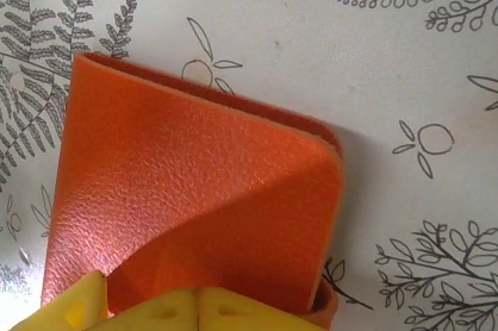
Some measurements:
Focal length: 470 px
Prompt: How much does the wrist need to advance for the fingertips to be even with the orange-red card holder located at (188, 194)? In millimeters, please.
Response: 16

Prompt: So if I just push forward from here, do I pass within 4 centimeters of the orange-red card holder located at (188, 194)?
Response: yes

